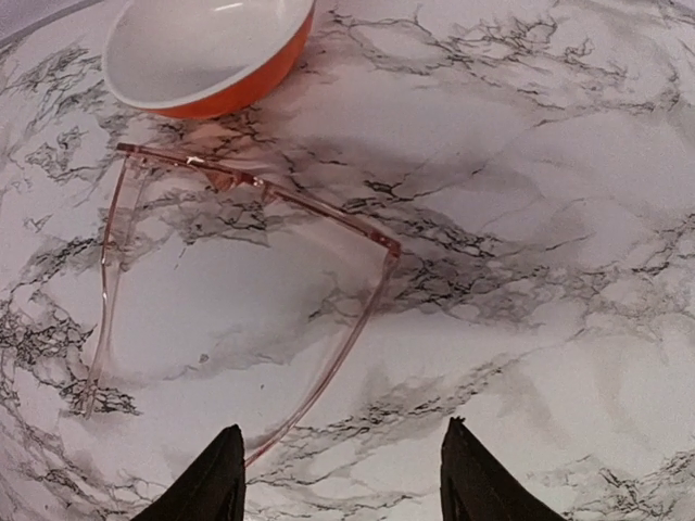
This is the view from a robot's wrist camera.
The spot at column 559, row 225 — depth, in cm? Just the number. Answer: 16.6
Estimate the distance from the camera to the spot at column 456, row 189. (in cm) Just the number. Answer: 17.5
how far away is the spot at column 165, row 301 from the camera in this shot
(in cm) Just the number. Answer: 18.5
